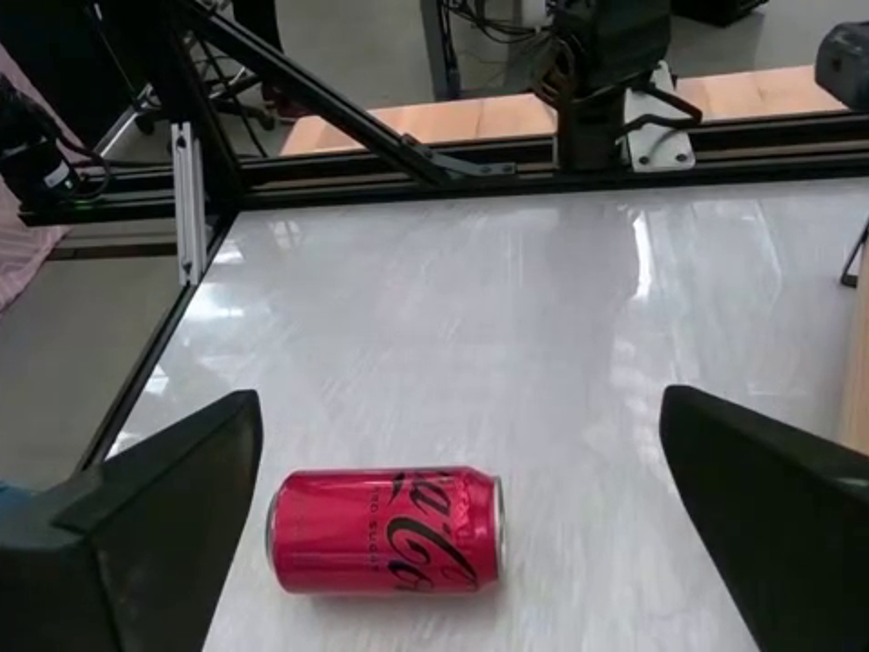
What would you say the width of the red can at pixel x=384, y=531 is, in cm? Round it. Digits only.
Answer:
6
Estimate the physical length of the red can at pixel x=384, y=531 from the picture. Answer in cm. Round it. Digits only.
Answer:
12
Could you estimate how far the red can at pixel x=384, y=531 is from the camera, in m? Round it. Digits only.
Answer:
0.30
